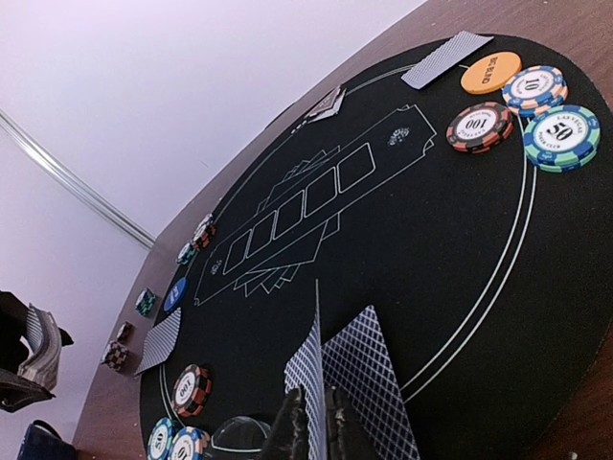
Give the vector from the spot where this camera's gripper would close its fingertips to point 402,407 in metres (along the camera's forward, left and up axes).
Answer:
(0.009, -0.031, -0.010)

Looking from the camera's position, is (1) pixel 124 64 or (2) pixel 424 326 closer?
(2) pixel 424 326

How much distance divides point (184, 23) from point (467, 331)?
2.094ft

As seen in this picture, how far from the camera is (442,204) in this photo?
155mm

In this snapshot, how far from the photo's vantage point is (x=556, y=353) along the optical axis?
0.251 ft

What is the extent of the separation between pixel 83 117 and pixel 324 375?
2.564 ft

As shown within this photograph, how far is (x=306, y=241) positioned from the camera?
0.229m

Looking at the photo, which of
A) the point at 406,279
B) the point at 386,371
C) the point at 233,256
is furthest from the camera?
the point at 233,256

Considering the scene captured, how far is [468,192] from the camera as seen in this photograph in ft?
0.480

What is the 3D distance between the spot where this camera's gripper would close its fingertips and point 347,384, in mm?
36

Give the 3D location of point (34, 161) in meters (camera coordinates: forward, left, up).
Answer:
(0.630, 0.733, 0.175)

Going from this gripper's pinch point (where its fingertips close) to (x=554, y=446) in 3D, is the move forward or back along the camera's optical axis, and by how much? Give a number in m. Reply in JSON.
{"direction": "back", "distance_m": 0.032}

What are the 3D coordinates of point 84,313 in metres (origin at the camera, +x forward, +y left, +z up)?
(0.590, 0.508, -0.193)

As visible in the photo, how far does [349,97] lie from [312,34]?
23.9 cm

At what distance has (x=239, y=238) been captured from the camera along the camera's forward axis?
0.330 metres

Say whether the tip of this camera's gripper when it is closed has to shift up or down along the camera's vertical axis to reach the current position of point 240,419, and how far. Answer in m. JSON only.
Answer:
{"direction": "down", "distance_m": 0.046}

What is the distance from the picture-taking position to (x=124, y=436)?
250mm

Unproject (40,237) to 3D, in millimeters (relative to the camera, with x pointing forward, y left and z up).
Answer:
(576, 631, -22)

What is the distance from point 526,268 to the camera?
0.335ft

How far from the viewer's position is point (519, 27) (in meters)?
0.200

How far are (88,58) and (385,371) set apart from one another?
76.7 centimetres

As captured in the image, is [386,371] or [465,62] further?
[465,62]

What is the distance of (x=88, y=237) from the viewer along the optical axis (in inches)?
27.18

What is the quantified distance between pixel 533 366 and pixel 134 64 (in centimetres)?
72.9

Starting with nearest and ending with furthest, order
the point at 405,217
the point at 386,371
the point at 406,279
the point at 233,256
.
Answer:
1. the point at 386,371
2. the point at 406,279
3. the point at 405,217
4. the point at 233,256

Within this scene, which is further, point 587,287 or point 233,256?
point 233,256

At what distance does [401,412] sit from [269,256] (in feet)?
0.575
